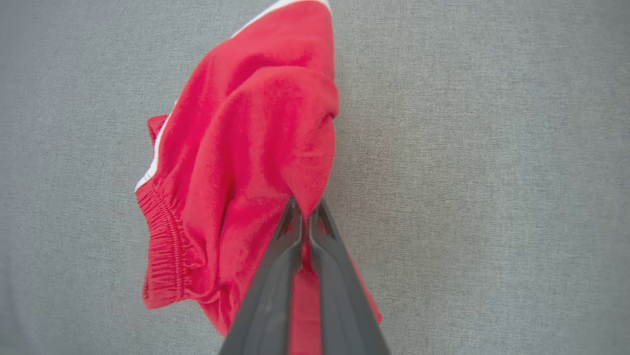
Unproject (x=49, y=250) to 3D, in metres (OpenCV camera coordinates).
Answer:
(-0.248, 0.070, 0.215)

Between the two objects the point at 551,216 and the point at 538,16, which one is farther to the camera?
the point at 538,16

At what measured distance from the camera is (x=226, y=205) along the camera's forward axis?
12.4 centimetres

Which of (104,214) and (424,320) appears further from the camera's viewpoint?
(104,214)

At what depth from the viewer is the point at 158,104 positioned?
20.8cm

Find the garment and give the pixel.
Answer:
[246, 148]

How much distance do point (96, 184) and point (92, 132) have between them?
0.049 meters

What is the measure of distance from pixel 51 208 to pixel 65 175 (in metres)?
0.034

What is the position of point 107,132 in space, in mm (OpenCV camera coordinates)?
(-186, -40, 212)

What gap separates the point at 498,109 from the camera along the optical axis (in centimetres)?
16.9

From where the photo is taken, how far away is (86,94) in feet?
0.733

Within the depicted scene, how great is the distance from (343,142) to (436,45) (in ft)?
0.346

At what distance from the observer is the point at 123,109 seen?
8.38 inches

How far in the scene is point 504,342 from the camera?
15.6cm

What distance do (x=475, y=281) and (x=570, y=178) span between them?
0.098m

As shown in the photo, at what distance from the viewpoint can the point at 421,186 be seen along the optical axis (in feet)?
0.556

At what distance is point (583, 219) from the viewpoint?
15.5 cm
